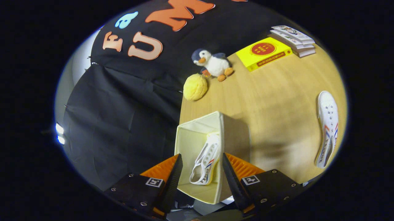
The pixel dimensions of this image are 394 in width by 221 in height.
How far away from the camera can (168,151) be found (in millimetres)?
897

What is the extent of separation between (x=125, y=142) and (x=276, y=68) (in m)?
1.118

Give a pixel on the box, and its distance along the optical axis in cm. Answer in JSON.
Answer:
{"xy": [200, 159], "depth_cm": 32.5}

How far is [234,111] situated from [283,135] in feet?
0.725

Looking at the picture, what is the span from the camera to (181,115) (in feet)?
2.386

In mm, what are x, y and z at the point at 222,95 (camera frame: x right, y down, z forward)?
(104, -104, 465)

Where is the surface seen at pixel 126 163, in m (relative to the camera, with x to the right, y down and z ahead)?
(-0.629, 0.477, 0.582)

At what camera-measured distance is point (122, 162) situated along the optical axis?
559 mm

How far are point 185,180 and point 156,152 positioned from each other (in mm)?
656

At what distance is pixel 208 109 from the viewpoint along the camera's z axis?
0.517 meters

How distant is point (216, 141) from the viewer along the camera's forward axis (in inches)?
13.24

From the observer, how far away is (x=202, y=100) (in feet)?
1.866

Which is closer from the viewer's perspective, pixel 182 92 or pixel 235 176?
pixel 235 176

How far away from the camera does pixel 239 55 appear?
398mm

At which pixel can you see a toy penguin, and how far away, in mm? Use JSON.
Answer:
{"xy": [212, 63], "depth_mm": 423}

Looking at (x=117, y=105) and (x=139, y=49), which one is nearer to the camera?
(x=139, y=49)

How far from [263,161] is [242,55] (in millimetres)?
529

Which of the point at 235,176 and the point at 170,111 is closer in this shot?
the point at 235,176

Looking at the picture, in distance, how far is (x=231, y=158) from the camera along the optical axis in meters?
0.126
